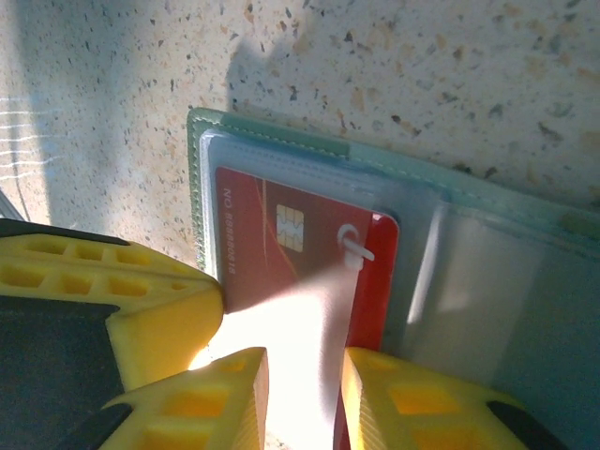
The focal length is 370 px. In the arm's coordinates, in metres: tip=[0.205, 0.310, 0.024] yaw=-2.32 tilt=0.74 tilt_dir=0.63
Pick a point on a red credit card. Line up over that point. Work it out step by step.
Red credit card: pixel (307, 260)
Where the gripper would land: (321, 354)
Gap right in the image ≈ -0.004 m
Gap up in the image ≈ 0.026 m
Image right, in the arm's axes = (cos(yaw), sin(yaw)) = (cos(-2.32), sin(-2.32)) = (-0.681, -0.732)
Image up, in the arm's axes = (-sin(yaw), cos(yaw)) = (0.732, -0.681)
Move = gap right × image right + gap up × image up = -0.004 × (-0.681, -0.732) + 0.026 × (0.732, -0.681) = (0.022, -0.015) m
Target = tip + move = (0.205, 0.310) + (0.022, -0.015) = (0.227, 0.295) m
Distance to move = √(0.022² + (-0.015)²) = 0.027 m
Lined up already (within 0.02 m)? 0.027 ≥ 0.02, so no
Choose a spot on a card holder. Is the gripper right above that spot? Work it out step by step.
Card holder: pixel (494, 305)
Where the gripper would land: (321, 354)
Gap right in the image ≈ 0.038 m
Gap up in the image ≈ 0.027 m
Image right, in the arm's axes = (cos(yaw), sin(yaw)) = (cos(-2.32), sin(-2.32)) = (-0.681, -0.732)
Image up, in the arm's axes = (-sin(yaw), cos(yaw)) = (0.732, -0.681)
Move = gap right × image right + gap up × image up = 0.038 × (-0.681, -0.732) + 0.027 × (0.732, -0.681) = (-0.006, -0.046) m
Target = tip + move = (0.205, 0.310) + (-0.006, -0.046) = (0.199, 0.264) m
Distance to move = √((-0.006)² + (-0.046)²) = 0.046 m
Lined up (within 0.02 m)? 0.046 ≥ 0.02, so no
